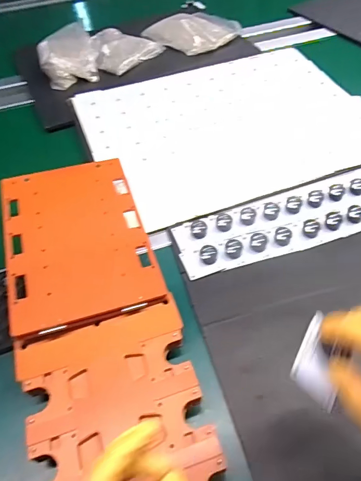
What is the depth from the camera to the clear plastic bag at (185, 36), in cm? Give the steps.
Edges: (141, 36), (241, 29)
Real size parallel to the image plane ≈ 23.0 cm
Size in pixels = √((241 - 141)² + (36 - 29)²) = 100 px
Focal length ≈ 380 px
Depth = focal length · real size / size in pixels = 380 · 23.0 / 100 = 87.4 cm
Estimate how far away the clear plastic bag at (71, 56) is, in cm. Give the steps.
Edges: (75, 22), (91, 82)
Real size parallel to the image plane ≈ 13.2 cm
Size in pixels = √((91 - 75)² + (82 - 22)²) = 62 px
Depth = focal length · real size / size in pixels = 380 · 13.2 / 62 = 80.9 cm
